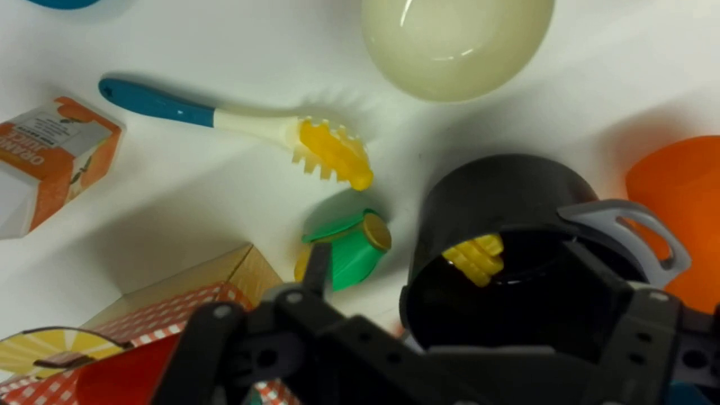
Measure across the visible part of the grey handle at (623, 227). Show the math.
Physical size ≈ 5.5 cm
Endpoints: (590, 202), (682, 271)
Apparent size = √((682 - 590)² + (271 - 202)²) = 115 px
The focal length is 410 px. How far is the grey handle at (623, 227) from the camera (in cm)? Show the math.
Distance from the camera = focal length · physical size / apparent size = 410 · 5.5 / 115 = 19.6 cm
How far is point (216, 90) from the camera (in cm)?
24.6
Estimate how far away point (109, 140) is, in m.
0.25
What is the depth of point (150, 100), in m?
0.24
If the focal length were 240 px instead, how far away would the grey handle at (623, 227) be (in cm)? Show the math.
Distance from the camera = focal length · physical size / apparent size = 240 · 5.5 / 115 = 11.5 cm
